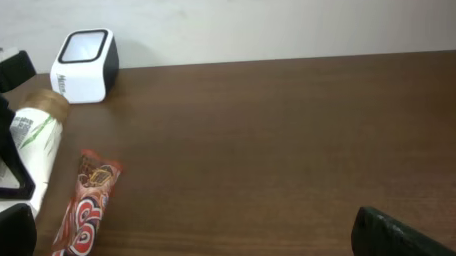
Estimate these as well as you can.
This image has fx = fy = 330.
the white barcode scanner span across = 10.9 cm.
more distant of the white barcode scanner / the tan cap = The white barcode scanner.
